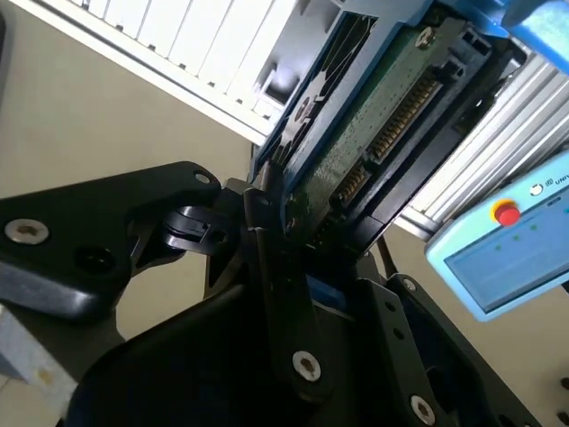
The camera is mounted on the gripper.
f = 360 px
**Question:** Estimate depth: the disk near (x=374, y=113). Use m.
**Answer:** It's 0.107 m away.

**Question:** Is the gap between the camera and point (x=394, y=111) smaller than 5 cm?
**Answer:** no

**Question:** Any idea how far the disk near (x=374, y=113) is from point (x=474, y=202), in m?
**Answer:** Looks like 0.492 m.

